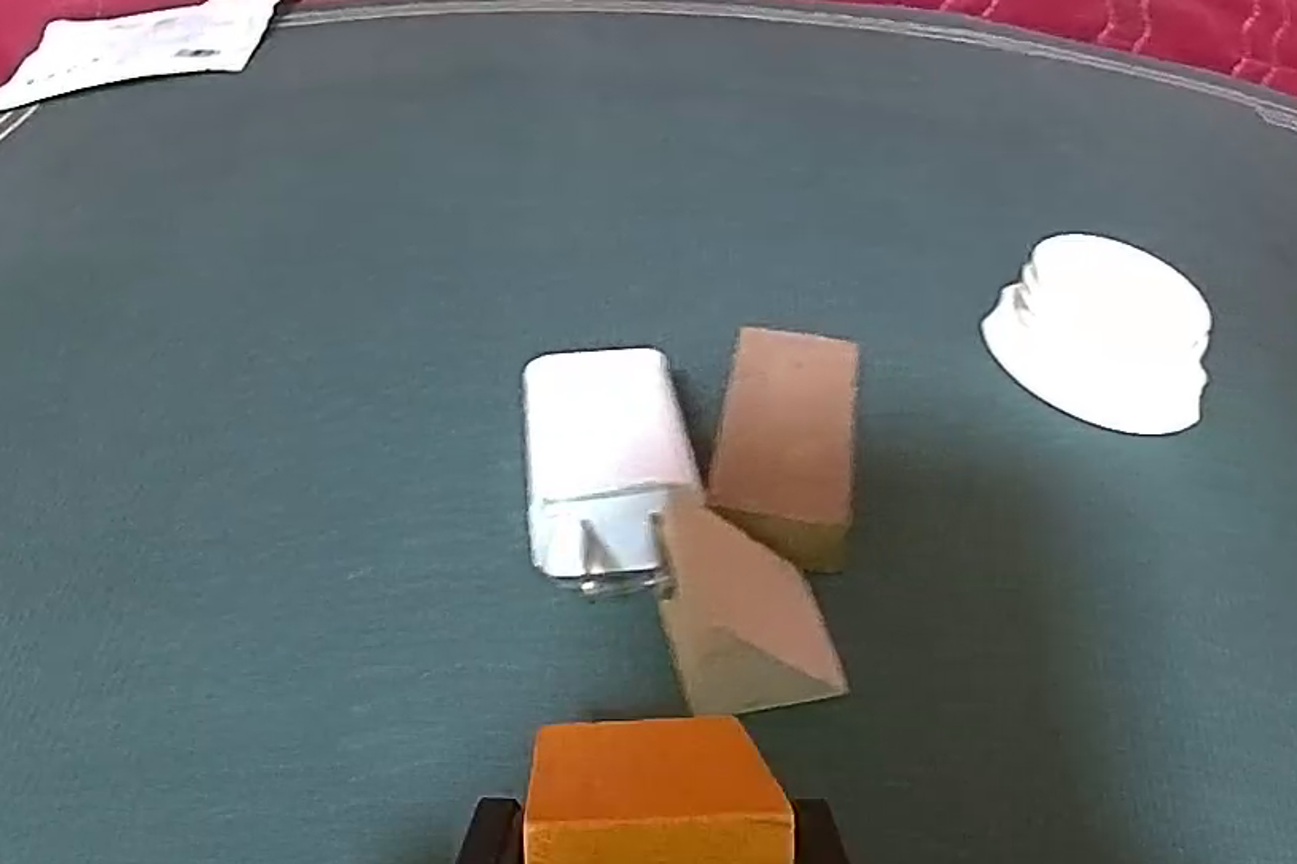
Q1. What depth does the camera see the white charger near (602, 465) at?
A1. Somewhere near 17.2 centimetres.

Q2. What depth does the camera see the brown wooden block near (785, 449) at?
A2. Somewhere near 18.8 centimetres.

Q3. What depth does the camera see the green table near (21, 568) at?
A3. Somewhere near 17.5 centimetres.

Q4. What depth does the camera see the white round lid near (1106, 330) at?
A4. Somewhere near 21.5 centimetres.

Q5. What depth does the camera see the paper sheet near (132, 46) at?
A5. Somewhere near 37.6 centimetres.

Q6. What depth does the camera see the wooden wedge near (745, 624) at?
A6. Somewhere near 15.3 centimetres.

